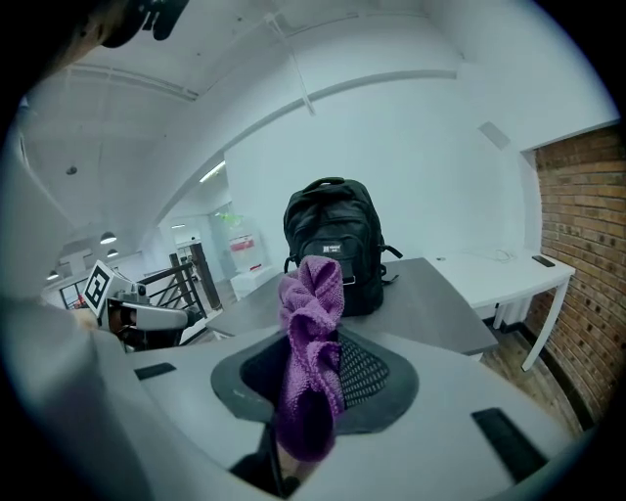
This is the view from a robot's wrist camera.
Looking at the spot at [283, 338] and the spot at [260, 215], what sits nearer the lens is the spot at [283, 338].
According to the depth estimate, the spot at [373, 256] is 0.502 meters from the camera.
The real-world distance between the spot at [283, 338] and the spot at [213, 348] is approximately 0.041 meters.
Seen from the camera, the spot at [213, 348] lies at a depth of 0.059 meters.
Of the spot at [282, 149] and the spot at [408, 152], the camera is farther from the spot at [282, 149].
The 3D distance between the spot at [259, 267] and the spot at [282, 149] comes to 1.016 meters.
